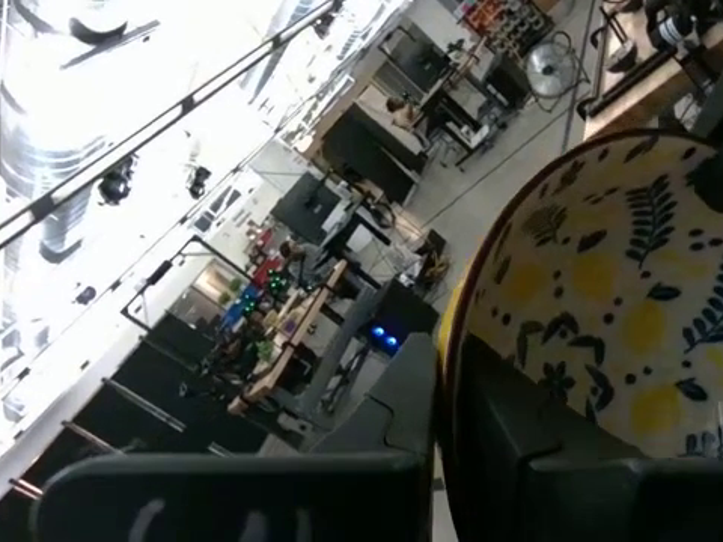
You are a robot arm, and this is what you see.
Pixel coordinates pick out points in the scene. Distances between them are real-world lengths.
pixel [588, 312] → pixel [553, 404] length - 0.07 metres
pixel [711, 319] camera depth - 0.13 metres
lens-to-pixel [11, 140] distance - 3.13 metres
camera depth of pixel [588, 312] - 0.13 metres
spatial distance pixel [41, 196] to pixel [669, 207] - 4.12 metres
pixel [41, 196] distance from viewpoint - 3.53 metres
